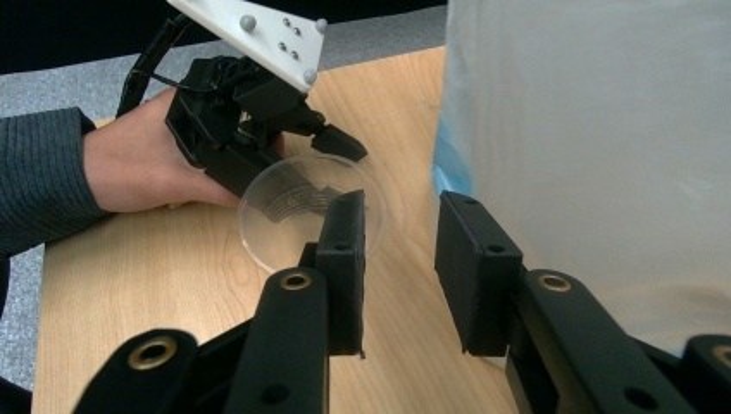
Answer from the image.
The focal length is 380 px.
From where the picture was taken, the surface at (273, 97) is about eight inches away.
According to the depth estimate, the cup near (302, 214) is nine inches from the camera.
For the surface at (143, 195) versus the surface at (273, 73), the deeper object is the surface at (143, 195).
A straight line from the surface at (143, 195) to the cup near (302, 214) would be four inches long.
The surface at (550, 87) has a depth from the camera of three inches.
